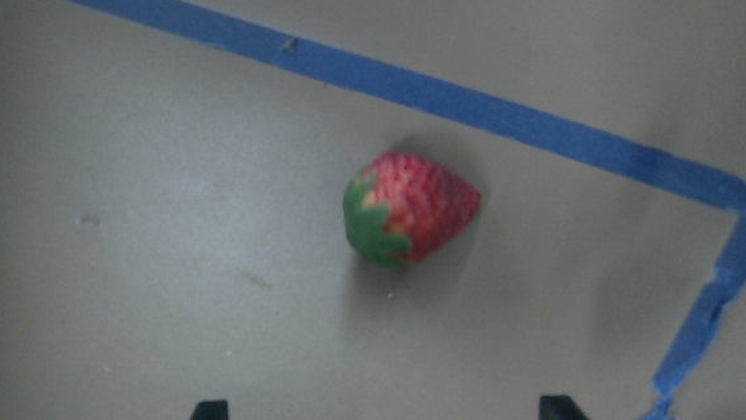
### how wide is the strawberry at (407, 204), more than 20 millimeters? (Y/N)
Y.

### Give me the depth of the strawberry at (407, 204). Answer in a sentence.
The estimated depth of the strawberry at (407, 204) from the camera is 15.3 centimeters.

